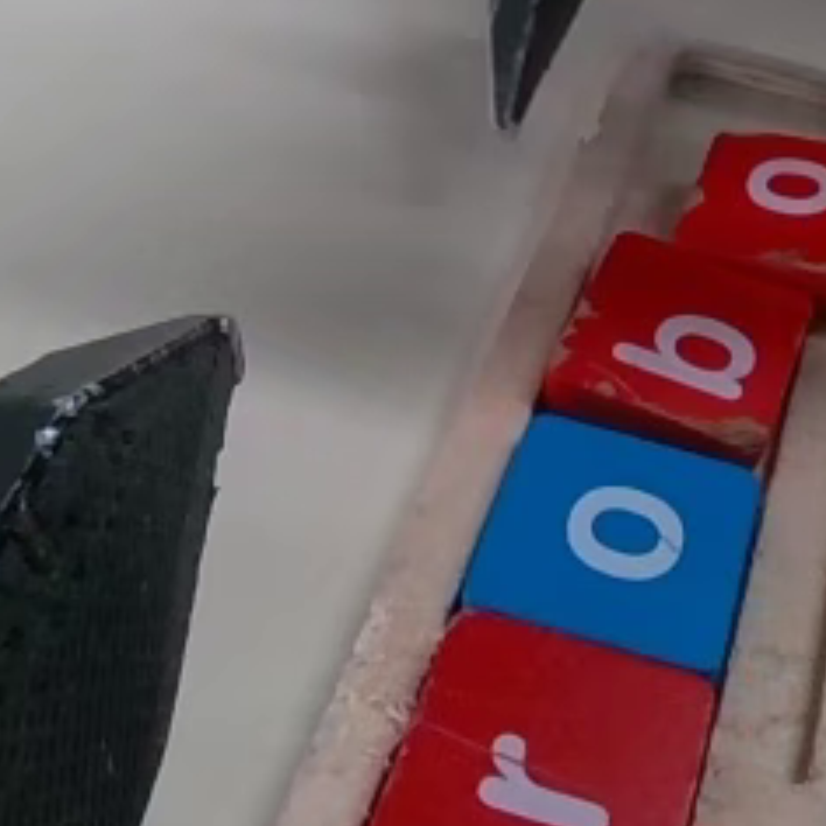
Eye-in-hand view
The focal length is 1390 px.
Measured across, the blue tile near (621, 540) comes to 31 mm.
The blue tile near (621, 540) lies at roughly 169 mm from the camera.
